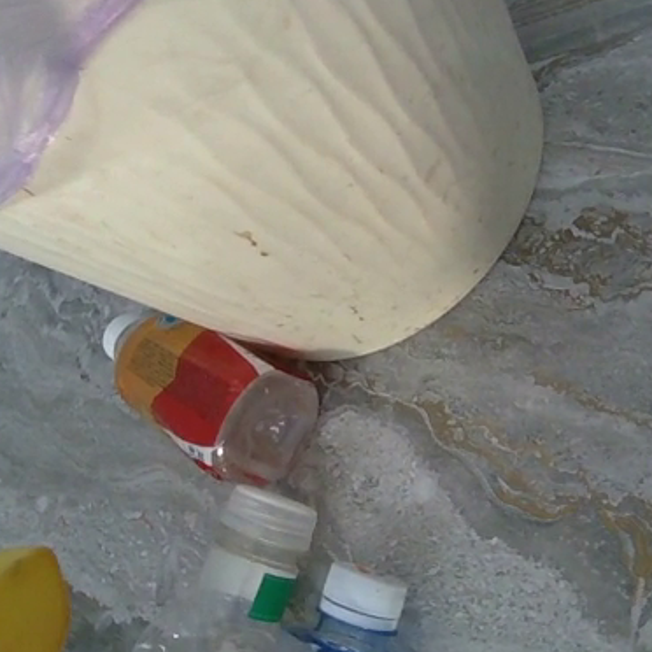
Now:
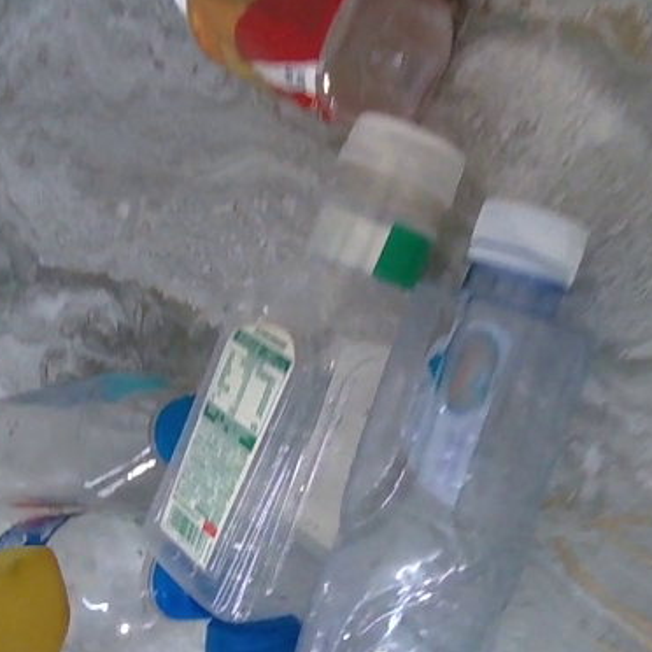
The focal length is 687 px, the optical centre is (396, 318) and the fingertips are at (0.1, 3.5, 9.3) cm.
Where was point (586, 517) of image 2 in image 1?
out of view
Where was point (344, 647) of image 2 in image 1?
out of view
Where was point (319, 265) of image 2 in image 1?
[207, 607]
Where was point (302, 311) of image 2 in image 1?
[193, 651]
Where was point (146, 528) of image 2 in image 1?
out of view
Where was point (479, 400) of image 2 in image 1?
out of view
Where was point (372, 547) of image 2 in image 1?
out of view
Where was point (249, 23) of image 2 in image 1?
[163, 403]
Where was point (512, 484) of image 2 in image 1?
out of view
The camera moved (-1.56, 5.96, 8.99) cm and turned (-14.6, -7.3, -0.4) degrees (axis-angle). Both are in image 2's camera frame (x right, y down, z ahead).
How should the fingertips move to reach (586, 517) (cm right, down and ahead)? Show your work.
In image 1: out of view, so can't triangulate
Estimated depth ≈ 20.5 cm
Right of the camera = (x - centre x) × depth / focal length = (586 - 396) × 20.5 / 687 = 5.7 cm
Down from the camera = (y - centre y) × depth / focal length = (517 - 318) × 20.5 / 687 = 5.9 cm
Offset = (right, down, depth) - fingertips = (5.7, 5.9, 20.5) - (0.1, 3.5, 9.3) = (5.6, 2.4, 11.2) cm
Is that point where the fingertips would close? no
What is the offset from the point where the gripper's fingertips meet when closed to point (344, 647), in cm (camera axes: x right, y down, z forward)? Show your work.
In image 1: out of view, so can't triangulate
Estimated depth ≈ 18.5 cm
Right of the camera = (x - centre x) × depth / focal length = (344 - 396) × 18.5 / 687 = -1.4 cm
Down from the camera = (y - centre y) × depth / focal length = (647 - 318) × 18.5 / 687 = 8.9 cm
Offset = (right, down, depth) - fingertips = (-1.4, 8.9, 18.5) - (0.1, 3.5, 9.3) = (-1.5, 5.4, 9.2) cm
Is that point where the fingertips would close? no
